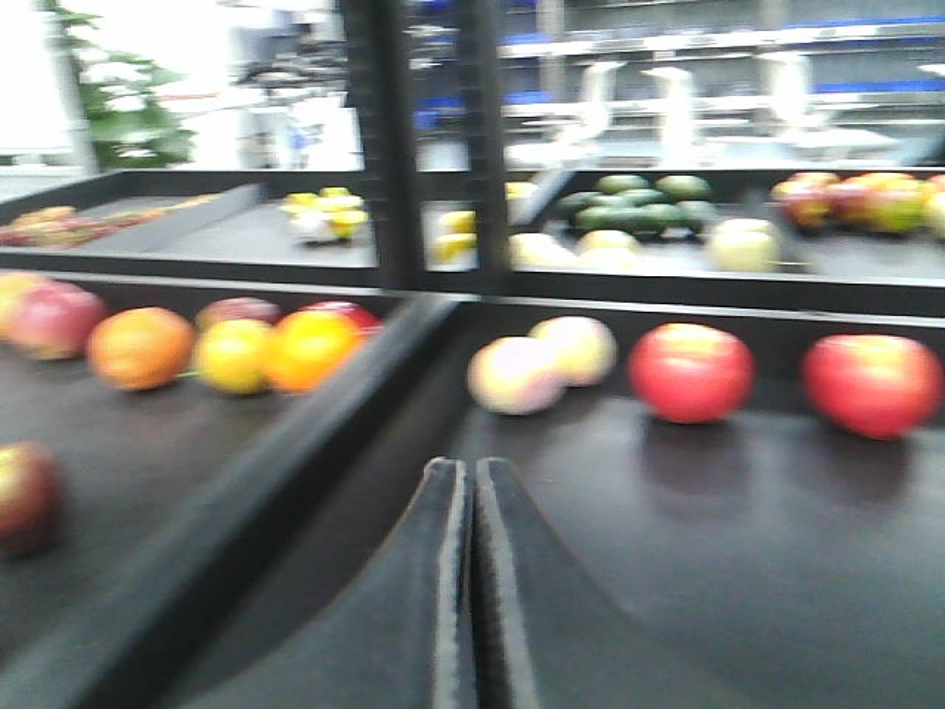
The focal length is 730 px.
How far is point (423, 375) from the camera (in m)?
0.75
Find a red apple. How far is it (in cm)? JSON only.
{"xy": [690, 370], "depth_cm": 65.3}
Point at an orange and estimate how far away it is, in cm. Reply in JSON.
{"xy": [139, 347], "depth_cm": 79.6}
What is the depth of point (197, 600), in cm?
43.3
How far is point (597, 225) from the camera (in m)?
1.27
